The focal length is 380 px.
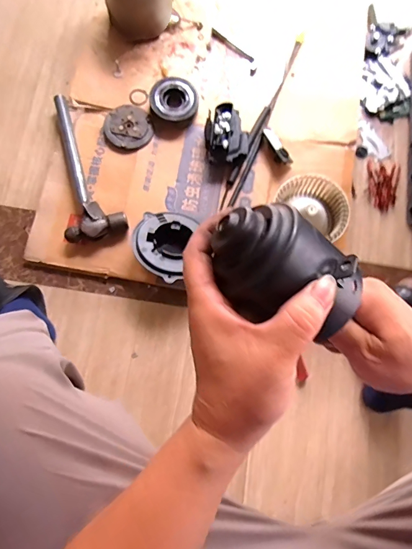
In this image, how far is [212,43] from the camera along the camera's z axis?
89.4 cm

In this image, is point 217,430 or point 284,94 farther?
point 284,94

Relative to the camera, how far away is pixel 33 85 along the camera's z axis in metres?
0.86

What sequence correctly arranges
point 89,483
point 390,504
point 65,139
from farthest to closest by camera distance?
1. point 65,139
2. point 390,504
3. point 89,483

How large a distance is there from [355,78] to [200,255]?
0.85m

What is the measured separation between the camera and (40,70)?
34.06 inches

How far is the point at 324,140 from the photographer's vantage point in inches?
32.80

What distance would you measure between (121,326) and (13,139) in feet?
1.57

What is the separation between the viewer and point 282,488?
0.70 metres

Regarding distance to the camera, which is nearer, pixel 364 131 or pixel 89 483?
pixel 89 483

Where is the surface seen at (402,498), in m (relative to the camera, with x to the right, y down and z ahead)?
(0.195, 0.223, 0.379)

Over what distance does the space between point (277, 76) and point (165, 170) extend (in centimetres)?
34.1

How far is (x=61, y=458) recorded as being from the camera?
287 mm

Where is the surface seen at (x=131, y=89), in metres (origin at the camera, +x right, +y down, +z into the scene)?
(-0.166, -0.416, 0.854)

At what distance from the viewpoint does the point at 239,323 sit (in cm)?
22.2

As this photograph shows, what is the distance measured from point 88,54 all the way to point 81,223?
427 millimetres

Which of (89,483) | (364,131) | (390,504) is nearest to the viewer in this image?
(89,483)

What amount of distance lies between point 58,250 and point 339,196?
564 millimetres

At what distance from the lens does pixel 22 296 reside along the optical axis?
711mm

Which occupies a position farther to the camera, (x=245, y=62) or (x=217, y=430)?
(x=245, y=62)

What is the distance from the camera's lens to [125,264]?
760 mm

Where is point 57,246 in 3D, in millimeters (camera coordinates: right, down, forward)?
(-294, -55, 754)

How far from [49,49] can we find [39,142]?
23.5 cm
